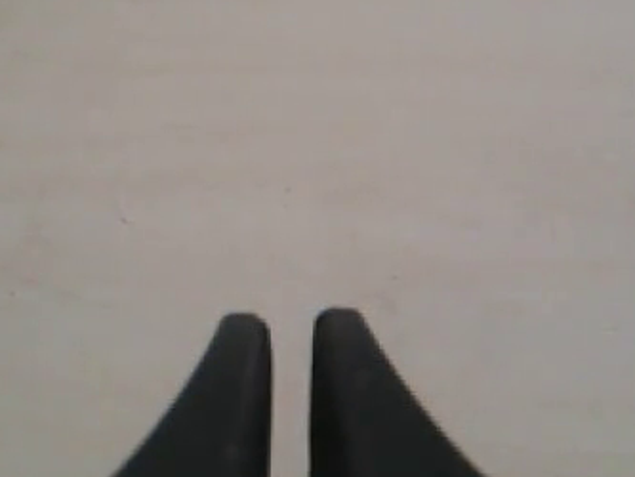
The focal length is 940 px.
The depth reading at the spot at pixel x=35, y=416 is 0.323 metres.
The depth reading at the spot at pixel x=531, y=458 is 0.308 metres.
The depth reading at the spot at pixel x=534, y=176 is 0.402 metres.
